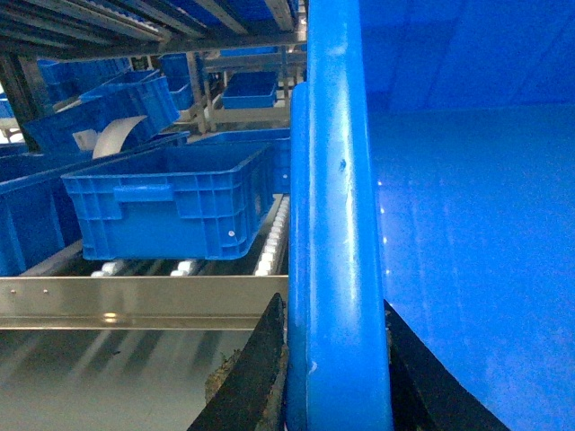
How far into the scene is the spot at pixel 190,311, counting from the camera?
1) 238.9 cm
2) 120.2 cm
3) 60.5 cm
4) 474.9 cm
3
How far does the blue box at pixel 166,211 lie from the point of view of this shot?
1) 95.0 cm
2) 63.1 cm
2
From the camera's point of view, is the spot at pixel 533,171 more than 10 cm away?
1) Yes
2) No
1
